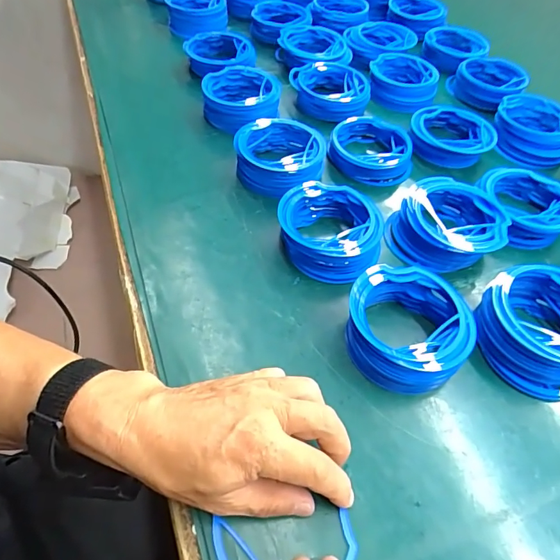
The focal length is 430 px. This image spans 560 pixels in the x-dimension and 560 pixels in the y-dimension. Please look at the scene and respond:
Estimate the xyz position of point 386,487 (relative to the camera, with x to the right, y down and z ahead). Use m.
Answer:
(0.074, 0.145, 0.297)

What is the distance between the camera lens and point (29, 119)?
1.40 metres

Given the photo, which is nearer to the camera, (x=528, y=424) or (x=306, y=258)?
(x=528, y=424)

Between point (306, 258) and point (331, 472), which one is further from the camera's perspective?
point (306, 258)

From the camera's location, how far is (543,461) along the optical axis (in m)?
0.32

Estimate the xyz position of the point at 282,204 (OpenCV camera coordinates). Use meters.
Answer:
(0.002, -0.074, 0.416)

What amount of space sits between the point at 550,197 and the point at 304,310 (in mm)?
331

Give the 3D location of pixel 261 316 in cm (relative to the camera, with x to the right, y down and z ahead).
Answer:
(-1.7, 3.2, 37.3)

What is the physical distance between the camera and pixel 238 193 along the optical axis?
0.47 meters

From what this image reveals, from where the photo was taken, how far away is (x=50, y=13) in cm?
113.0

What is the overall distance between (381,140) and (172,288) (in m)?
0.34

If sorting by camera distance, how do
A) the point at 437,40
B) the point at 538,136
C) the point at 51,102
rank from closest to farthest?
the point at 538,136
the point at 437,40
the point at 51,102

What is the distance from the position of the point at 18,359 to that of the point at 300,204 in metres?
0.28

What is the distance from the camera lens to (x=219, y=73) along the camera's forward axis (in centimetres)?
56.7

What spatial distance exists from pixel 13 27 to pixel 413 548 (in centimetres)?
150.3

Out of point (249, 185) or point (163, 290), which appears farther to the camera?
point (249, 185)

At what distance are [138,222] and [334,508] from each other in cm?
31.8

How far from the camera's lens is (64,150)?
58.46 inches

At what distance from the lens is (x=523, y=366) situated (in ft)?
1.14

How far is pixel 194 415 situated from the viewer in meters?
0.26

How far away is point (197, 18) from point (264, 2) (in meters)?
0.12

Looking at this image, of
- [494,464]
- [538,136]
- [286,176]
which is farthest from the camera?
[538,136]

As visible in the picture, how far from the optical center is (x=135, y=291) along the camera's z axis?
385 mm
